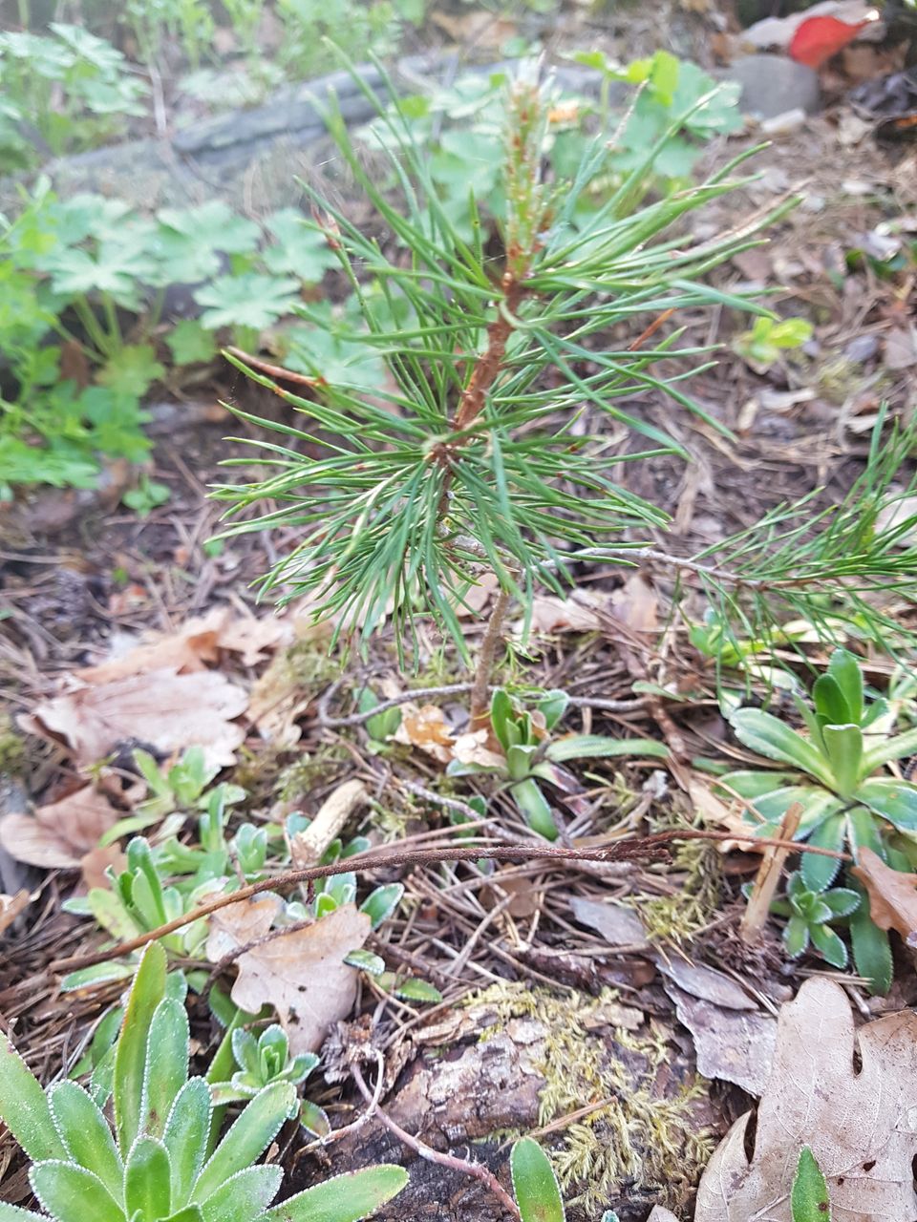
distance camera to the small twig on soil located at 435,858: 27cm
the red object distance from lens: 68cm
the gray stone located at 774,86 camera depth: 70cm
depth of point 609,267: 21cm
